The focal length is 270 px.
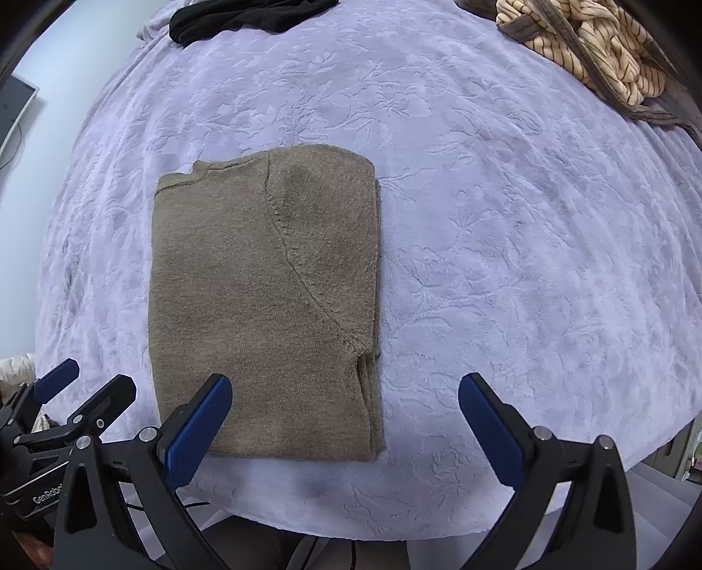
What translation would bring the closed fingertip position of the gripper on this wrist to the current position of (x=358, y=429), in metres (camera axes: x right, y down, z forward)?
(0.008, 0.057, 0.050)

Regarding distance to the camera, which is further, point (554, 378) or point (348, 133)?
point (348, 133)

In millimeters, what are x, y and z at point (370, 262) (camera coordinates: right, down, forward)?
(18, -27, 197)

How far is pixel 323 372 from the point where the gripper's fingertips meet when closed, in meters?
0.07

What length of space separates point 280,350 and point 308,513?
160mm

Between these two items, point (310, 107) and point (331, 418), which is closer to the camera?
point (331, 418)

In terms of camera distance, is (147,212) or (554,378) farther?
(147,212)

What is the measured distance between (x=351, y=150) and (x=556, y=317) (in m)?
0.25

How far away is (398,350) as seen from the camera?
0.21 m

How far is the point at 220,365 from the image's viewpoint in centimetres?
20.2

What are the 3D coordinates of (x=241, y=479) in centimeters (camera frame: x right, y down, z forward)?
(-9.8, 16.9, 19.8)

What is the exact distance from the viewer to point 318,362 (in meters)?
0.19

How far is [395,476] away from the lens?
187 millimetres

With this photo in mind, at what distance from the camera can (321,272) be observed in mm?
202

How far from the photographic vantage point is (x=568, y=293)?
186 millimetres

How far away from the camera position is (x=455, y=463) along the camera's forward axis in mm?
183

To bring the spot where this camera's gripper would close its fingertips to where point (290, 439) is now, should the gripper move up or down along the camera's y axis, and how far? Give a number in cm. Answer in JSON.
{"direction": "down", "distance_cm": 7.1}

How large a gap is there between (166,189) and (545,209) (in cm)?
39.5

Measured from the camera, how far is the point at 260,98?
23.6 centimetres

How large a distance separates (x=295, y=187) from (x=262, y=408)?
7.26 inches

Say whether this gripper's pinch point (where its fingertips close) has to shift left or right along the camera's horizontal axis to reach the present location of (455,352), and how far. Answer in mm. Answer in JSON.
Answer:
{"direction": "right", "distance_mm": 88}

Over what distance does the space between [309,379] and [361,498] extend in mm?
120

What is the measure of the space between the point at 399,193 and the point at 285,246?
0.369 ft

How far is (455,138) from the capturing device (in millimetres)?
219

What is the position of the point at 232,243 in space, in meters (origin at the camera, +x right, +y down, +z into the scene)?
(-0.098, -0.048, 0.215)
